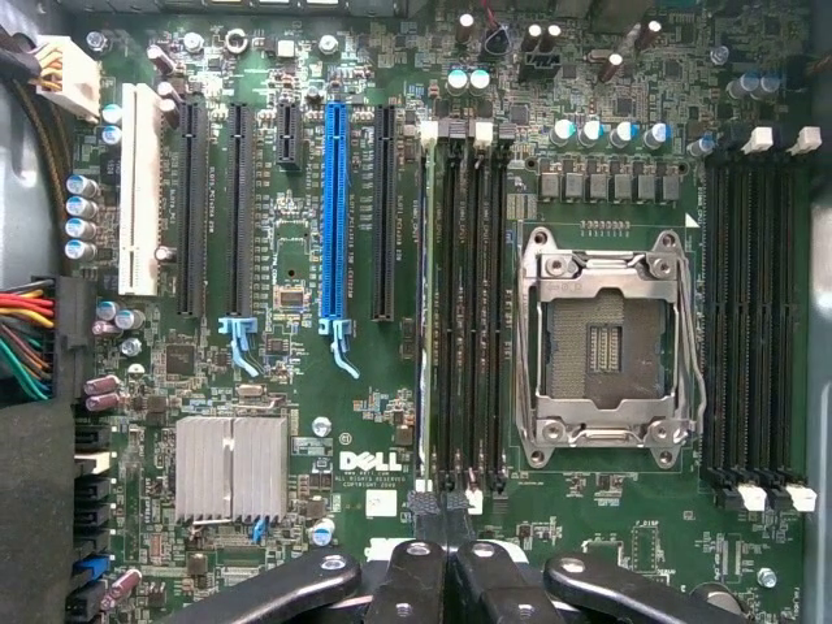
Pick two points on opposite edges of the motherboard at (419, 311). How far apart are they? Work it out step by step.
Physical size ≈ 30.4 cm
Edges: (96, 311), (804, 311)
Size in the image = 804 - 96 = 708 px
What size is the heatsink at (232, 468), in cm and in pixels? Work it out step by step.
Physical size ≈ 4.5 cm
Edges: (177, 468), (287, 468)
Size in the image = 287 - 177 = 110 px
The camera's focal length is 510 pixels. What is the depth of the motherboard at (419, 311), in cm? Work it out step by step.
Depth = focal length × physical size / size in the image = 510 × 30.4 / 708 = 21.9 cm
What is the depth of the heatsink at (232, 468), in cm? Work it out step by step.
Depth = focal length × physical size / size in the image = 510 × 4.5 / 110 = 20.9 cm
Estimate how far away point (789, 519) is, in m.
0.22
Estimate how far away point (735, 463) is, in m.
0.22
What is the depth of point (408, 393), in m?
0.22
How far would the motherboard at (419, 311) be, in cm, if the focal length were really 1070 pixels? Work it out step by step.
Depth = focal length × physical size / size in the image = 1070 × 30.4 / 708 = 45.9 cm
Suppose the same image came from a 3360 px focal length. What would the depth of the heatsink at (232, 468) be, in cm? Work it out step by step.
Depth = focal length × physical size / size in the image = 3360 × 4.5 / 110 = 137.5 cm
